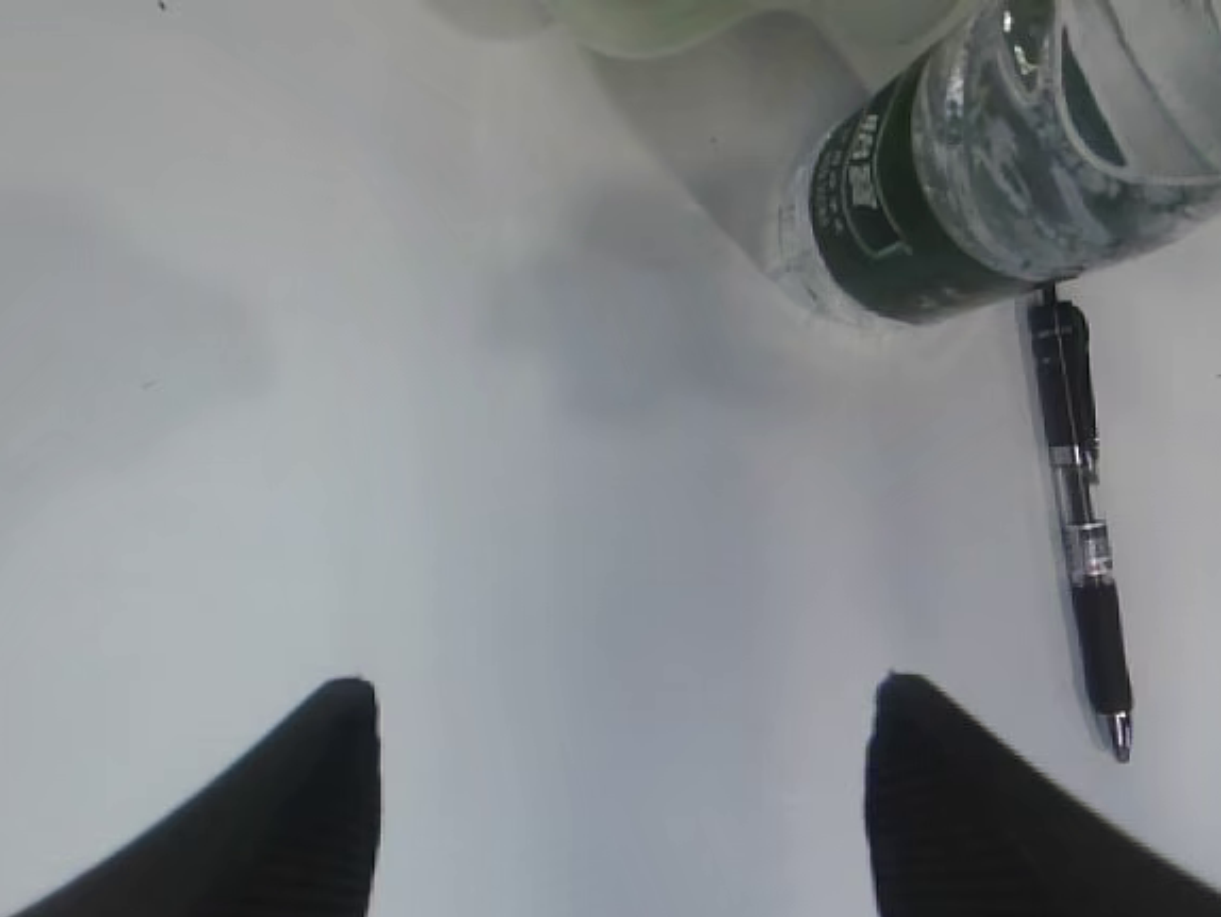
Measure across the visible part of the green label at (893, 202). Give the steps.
Physical size ≈ 5.2 cm
Endpoints: (853, 118), (946, 313)
Size in the image = sqrt((946 - 853)^2 + (313 - 118)^2) = 216 px
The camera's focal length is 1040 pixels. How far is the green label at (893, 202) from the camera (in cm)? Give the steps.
Distance = focal length * physical size / size in the image = 1040 * 5.2 / 216 = 25.0 cm
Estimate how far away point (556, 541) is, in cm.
28.0
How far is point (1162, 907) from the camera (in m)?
0.075
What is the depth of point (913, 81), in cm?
22.4
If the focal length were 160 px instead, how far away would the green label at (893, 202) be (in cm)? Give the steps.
Distance = focal length * physical size / size in the image = 160 * 5.2 / 216 = 3.9 cm
